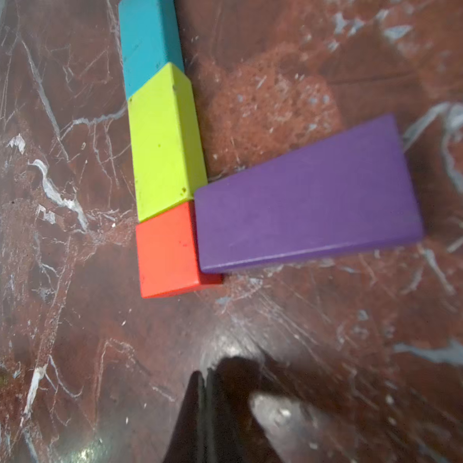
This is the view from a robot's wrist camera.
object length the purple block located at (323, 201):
59 mm
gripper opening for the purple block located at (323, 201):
28 mm
